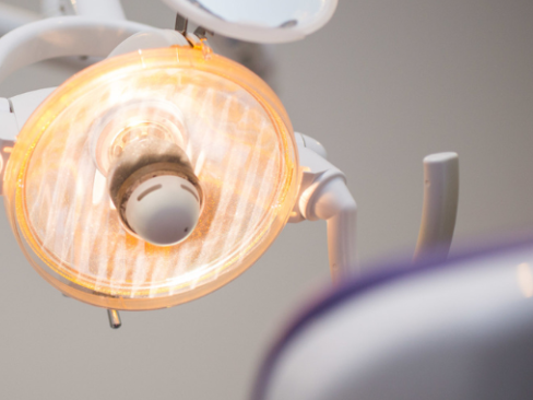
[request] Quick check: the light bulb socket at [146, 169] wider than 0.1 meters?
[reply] Nope.
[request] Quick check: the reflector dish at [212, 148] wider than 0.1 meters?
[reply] Yep.
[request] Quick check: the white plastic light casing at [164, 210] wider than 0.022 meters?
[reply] Yep.
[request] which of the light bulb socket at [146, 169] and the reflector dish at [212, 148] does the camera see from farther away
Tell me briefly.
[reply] The reflector dish.
